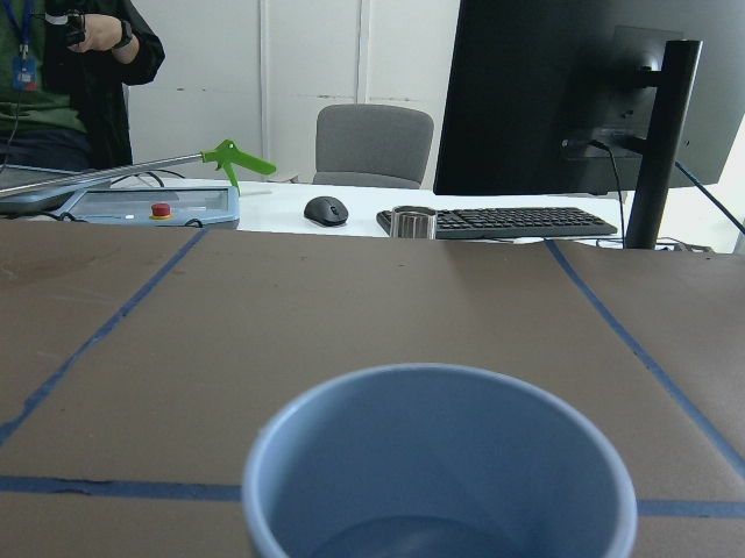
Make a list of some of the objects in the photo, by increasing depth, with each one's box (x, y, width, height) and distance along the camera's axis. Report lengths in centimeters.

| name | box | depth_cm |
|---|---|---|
| black computer monitor | [434, 0, 311, 248] | 65.5 |
| red emergency stop button | [150, 202, 22, 18] | 87.5 |
| black keyboard | [377, 207, 240, 32] | 98.6 |
| black computer mouse | [304, 196, 44, 31] | 100.8 |
| green grabber tool | [0, 140, 276, 58] | 112.2 |
| blue ID badge | [13, 56, 24, 35] | 143.6 |
| gray office chair | [313, 103, 120, 86] | 192.1 |

